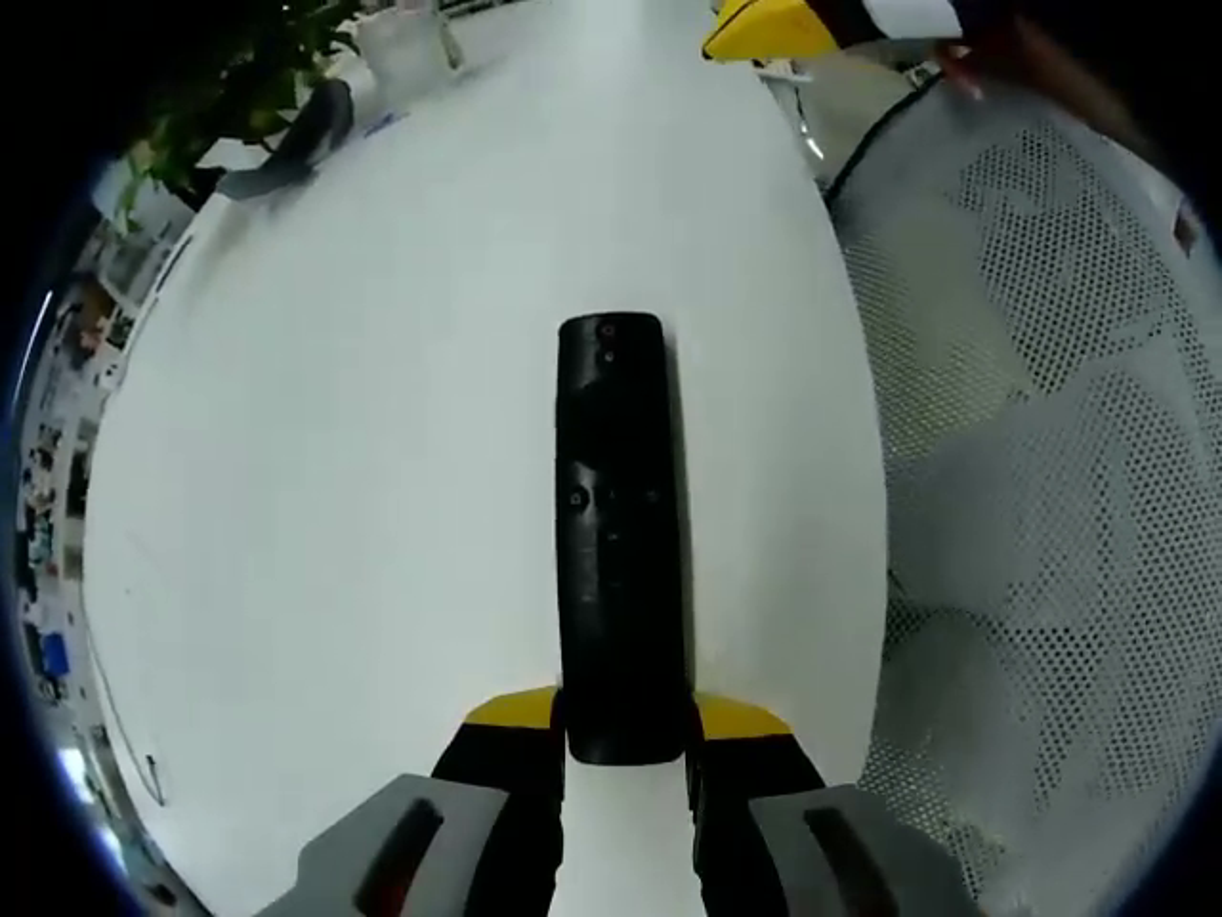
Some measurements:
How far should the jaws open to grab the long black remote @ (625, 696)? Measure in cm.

approximately 3 centimeters

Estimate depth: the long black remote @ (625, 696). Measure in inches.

approximately 4 inches

